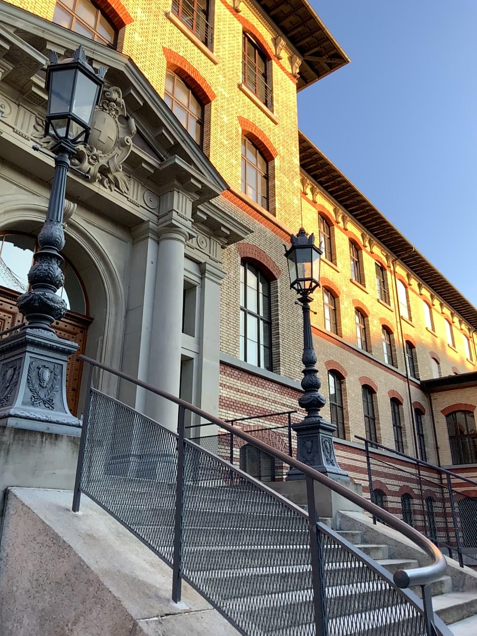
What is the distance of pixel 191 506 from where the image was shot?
2.72 m

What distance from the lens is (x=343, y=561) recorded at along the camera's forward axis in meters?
1.90

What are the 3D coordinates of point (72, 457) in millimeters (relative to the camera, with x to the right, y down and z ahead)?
(-1192, 1051, 3805)

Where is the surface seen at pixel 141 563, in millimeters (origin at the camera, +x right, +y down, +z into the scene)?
(-517, 1363, 2848)

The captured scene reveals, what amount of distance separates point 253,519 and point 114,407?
145 cm

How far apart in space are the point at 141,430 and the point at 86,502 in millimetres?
732

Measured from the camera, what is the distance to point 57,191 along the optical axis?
4754 millimetres

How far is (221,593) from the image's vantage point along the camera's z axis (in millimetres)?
2410

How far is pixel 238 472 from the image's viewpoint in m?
2.49

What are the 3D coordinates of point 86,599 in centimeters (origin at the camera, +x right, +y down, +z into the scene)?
(-75, 144, 264)

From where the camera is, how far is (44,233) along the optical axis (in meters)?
4.59

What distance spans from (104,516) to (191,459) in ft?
3.06

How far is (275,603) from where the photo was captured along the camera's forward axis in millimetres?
2129

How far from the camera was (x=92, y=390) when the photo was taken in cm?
368

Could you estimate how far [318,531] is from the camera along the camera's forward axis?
2.04 meters
